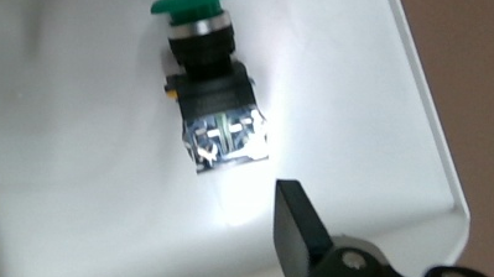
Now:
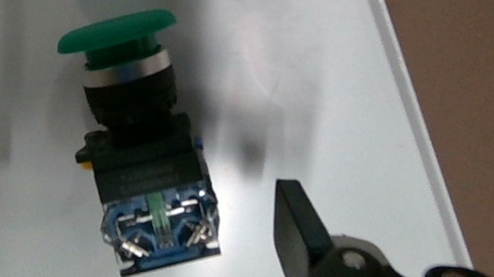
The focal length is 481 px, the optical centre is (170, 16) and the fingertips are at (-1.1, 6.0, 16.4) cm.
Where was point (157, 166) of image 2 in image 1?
[223, 94]
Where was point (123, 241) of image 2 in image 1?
[198, 148]
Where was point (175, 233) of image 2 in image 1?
[235, 142]
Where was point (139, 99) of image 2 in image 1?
[209, 47]
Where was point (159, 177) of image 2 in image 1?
[224, 102]
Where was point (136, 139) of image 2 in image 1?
[208, 75]
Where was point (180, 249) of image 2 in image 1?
[239, 154]
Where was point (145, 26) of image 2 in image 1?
out of view
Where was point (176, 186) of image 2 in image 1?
[236, 108]
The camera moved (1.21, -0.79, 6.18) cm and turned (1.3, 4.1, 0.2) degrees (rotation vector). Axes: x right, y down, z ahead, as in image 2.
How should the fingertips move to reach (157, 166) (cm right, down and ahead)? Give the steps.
In image 1: (223, 94)
Lens distortion: small
With the camera's turn undone = (223, 94) rotated by (-1.3, -4.1, -0.2) degrees = (189, 105)
Disparity in y = 105 - 166 = -61 px
Pixels from centre = 105 - 16 = 89 px
Depth = (focal length · move down - pixels from centre · move ahead) / disparity = (481 · (-0.79) - 89 · 6.18) / (-61) = (-379.99 - 550.02) / (-61) = -930.01 / (-61) = 15.2 cm
Right of the camera = (x - centre x) · depth / focal length = (157 - 170) · 15.2 / 481 = -0.4 cm
Down from the camera = (y - centre y) · depth / focal length = (166 - 16) · 15.2 / 481 = 4.7 cm
From the fingertips = (right, down, depth) - fingertips = (-0.4, 4.7, 15.2) - (-1.1, 6.0, 16.4) = (0.7, -1.3, -1.2) cm
Between the fingers? maybe
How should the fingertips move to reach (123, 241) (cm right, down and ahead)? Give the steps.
In image 1: (198, 148)
Lens distortion: small
With the camera's turn undone = (198, 148) rotated by (-1.3, -4.1, -0.2) degrees = (164, 160)
Disparity in y = 160 - 241 = -81 px
Pixels from centre = 160 - 16 = 144 px
Depth = (focal length · move down - pixels from centre · move ahead) / disparity = (481 · (-0.79) - 144 · 6.18) / (-81) = (-379.99 - 889.92) / (-81) = -1269.91 / (-81) = 15.7 cm
Right of the camera = (x - centre x) · depth / focal length = (123 - 170) · 15.7 / 481 = -1.5 cm
Down from the camera = (y - centre y) · depth / focal length = (241 - 16) · 15.7 / 481 = 7.3 cm
From the fingertips = (right, down, depth) - fingertips = (-1.5, 7.3, 15.7) - (-1.1, 6.0, 16.4) = (-0.4, 1.3, -0.7) cm
Between the fingers? maybe
